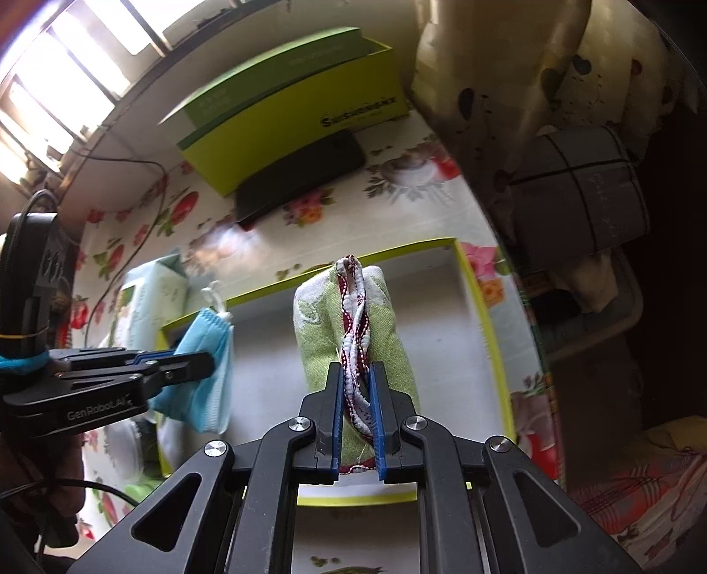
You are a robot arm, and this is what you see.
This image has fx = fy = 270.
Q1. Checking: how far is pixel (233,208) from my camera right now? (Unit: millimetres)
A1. 310

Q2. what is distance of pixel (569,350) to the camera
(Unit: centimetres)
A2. 40.1

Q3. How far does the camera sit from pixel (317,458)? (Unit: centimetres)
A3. 6.9

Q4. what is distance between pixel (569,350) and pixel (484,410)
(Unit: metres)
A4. 0.424

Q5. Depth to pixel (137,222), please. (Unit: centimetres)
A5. 43.2

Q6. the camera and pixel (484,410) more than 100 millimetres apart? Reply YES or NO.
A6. YES

